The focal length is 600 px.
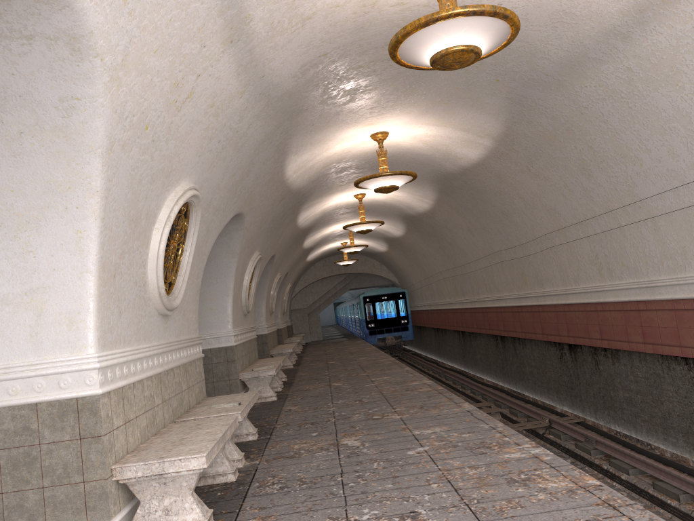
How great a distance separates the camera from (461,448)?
5.22 metres

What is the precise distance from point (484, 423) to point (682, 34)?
156 inches

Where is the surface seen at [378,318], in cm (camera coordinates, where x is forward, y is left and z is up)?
(2640, -138, -255)

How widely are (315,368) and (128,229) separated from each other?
35.4 feet

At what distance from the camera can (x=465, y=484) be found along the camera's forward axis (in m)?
4.20

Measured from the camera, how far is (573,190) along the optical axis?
27.9ft

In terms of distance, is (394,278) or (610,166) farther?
(394,278)

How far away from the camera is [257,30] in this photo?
4.65 m

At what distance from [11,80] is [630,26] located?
487cm

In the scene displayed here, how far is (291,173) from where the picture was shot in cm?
945

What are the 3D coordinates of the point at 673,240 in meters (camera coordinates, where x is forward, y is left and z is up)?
(6.85, -3.72, 0.23)

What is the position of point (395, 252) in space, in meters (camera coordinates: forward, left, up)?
(23.39, -1.89, 0.30)

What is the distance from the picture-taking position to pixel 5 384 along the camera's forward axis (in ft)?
12.4

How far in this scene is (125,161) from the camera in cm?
396

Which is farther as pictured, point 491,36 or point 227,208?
point 227,208

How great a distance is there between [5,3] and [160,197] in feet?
7.60

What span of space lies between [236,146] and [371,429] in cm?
336

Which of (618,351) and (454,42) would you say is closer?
(454,42)

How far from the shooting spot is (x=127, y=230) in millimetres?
4335

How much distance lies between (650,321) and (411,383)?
3.76 meters

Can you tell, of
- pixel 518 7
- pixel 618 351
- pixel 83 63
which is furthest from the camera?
pixel 618 351

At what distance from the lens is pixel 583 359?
9.98m

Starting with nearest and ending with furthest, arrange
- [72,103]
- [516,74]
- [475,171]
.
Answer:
1. [72,103]
2. [516,74]
3. [475,171]
